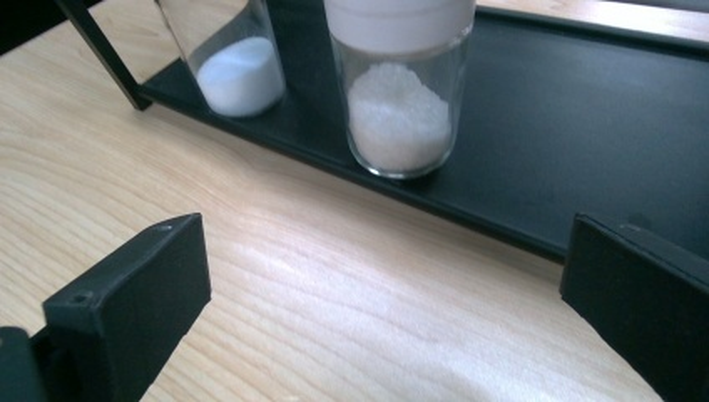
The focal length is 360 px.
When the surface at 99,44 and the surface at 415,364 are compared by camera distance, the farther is the surface at 99,44.
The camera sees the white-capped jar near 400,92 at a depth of 0.152m.
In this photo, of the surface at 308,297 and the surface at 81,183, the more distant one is the surface at 81,183.
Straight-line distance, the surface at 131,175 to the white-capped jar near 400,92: 0.190m.
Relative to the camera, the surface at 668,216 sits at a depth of 0.173m.
